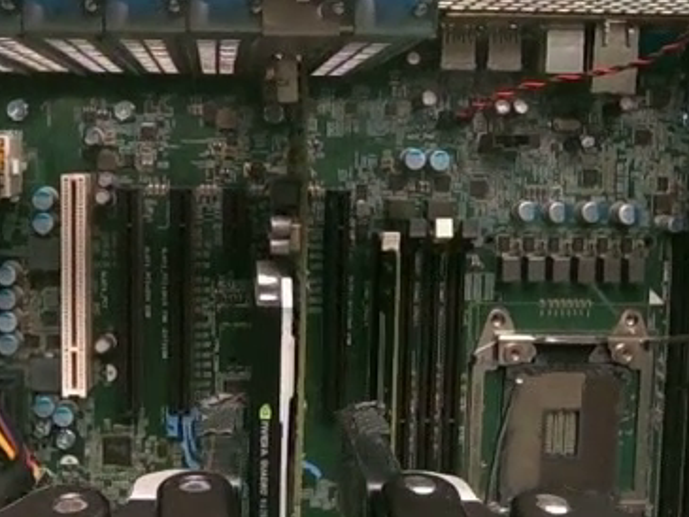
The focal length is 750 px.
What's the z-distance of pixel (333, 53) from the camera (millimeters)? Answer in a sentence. The estimated depth of pixel (333, 53) from the camera is 218 mm.
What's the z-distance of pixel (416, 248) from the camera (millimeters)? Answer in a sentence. The estimated depth of pixel (416, 248) from the camera is 297 mm.
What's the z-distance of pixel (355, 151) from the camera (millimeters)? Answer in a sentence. The estimated depth of pixel (355, 151) from the camera is 298 mm.
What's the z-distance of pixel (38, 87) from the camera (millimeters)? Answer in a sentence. The estimated depth of pixel (38, 87) from the camera is 273 mm.
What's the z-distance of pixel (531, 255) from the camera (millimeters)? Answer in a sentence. The estimated depth of pixel (531, 255) from the camera is 312 mm.
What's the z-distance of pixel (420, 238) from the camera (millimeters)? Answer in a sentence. The estimated depth of pixel (420, 238) from the camera is 290 mm.
